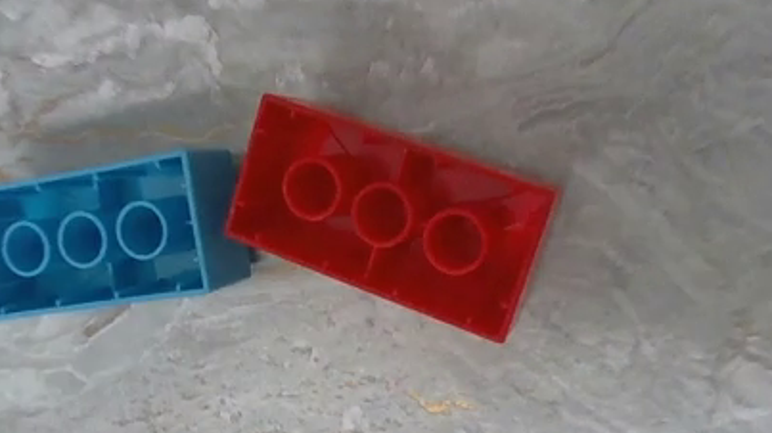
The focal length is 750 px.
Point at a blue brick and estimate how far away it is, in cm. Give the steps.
Pixel: (83, 236)
Endpoints: (94, 169), (118, 303)
Size in the image = √((118 - 94)² + (303 - 169)²) = 136 px
Real size ≈ 3.1 cm
Depth = focal length · real size / size in the image = 750 · 3.1 / 136 = 17.1 cm
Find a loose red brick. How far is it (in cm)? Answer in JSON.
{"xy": [387, 217], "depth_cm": 15.4}
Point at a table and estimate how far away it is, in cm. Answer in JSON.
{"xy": [757, 31], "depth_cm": 15.3}
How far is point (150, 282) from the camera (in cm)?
17.0
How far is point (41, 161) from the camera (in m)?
0.20
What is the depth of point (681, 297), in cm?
16.0
